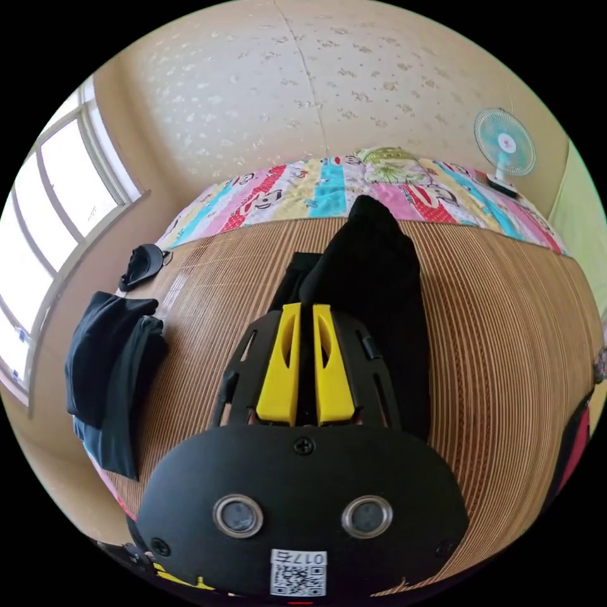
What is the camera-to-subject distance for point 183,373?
25.3cm

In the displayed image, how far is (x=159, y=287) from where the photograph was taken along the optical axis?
1.437ft

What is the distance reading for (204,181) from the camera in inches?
40.72

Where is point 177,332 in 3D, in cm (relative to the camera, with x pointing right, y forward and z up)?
(-25.4, 30.8, -4.6)

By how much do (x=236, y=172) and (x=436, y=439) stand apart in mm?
1528

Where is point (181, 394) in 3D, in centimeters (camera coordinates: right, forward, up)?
(-19.9, 23.1, -13.9)

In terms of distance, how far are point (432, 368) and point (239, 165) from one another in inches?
56.25

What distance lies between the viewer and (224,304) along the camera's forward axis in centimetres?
31.9

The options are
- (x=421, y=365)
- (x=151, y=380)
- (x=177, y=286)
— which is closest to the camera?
(x=421, y=365)

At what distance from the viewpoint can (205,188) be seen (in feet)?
3.56

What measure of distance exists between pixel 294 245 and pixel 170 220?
1.49 m

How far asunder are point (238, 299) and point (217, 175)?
1.29 m

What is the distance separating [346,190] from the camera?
509mm

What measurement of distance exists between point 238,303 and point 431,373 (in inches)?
12.82

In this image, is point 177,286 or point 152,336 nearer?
point 152,336

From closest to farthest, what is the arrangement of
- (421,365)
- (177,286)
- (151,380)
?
(421,365) < (151,380) < (177,286)

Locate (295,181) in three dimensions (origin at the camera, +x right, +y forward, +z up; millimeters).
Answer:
(-28, 642, 549)

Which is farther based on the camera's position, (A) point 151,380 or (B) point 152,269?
(B) point 152,269

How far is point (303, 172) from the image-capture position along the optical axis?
70.8 cm

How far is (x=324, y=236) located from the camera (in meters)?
0.37

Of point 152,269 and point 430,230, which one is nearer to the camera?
point 430,230

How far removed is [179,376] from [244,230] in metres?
0.41

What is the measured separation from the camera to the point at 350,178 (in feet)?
1.87
